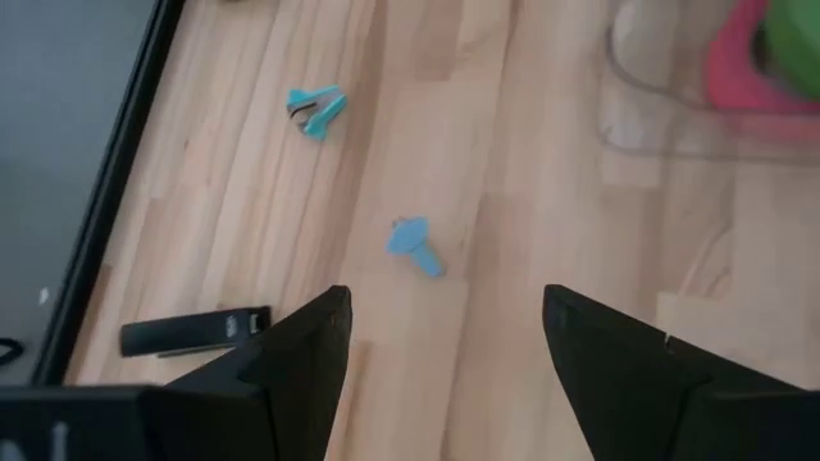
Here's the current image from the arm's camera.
In this image, the green tape roll @ (796, 55) sits on the gripper's right.
For the fingers to line up with the teal staple remover @ (317, 106), the hand should shift 4.1 inches to the left.
Moving straight along its axis, the tool tip reaches the level of the green tape roll @ (796, 55) after 7.0 inches.
To face the red-pink tape roll @ (773, 114) head-on, the hand should translate 9.7 inches to the right and 1.4 inches up.
Ignoring sideways offset, the teal staple remover @ (317, 106) is ahead of the fingertips along the approach axis by 12.6 inches.
